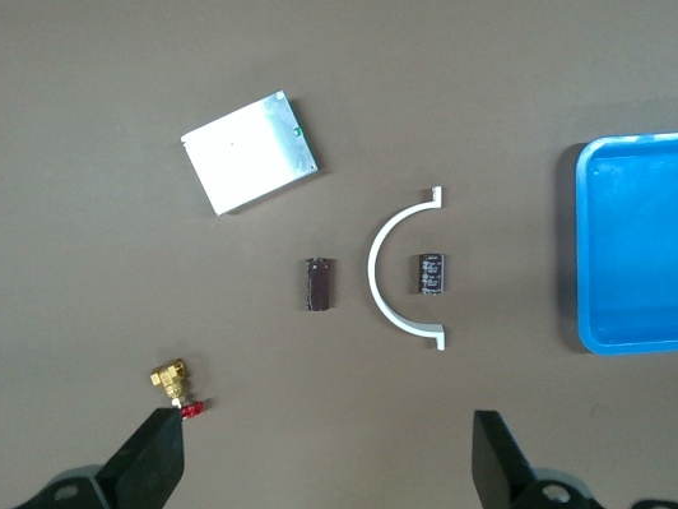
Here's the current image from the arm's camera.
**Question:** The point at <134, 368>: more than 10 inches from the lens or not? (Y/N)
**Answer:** Y

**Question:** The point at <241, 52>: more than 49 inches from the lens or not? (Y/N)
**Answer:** N

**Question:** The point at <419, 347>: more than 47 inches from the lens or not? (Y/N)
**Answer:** N

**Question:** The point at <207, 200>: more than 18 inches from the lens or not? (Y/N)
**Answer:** Y

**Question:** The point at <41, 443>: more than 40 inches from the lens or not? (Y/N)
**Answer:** N

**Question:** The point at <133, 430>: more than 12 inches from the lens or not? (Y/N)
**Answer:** Y

